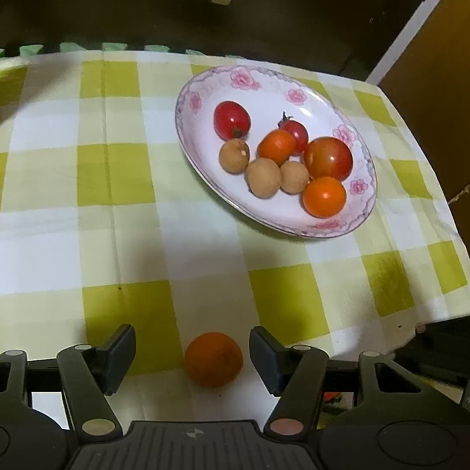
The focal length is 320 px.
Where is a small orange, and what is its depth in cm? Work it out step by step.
Pixel: (213, 361)
Edges: (186, 373), (238, 346)
Size in pixels = √((238 - 186)² + (373 - 346)²) = 59 px
Real size ≈ 3.3 cm
Depth = focal length × real size / size in pixels = 320 × 3.3 / 59 = 17.9 cm
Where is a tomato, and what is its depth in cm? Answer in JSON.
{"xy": [232, 120], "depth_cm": 23.1}
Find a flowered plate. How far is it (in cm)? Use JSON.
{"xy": [267, 93], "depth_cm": 27.6}
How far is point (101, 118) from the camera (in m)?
0.238
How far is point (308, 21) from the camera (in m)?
0.269
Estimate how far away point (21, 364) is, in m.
0.085
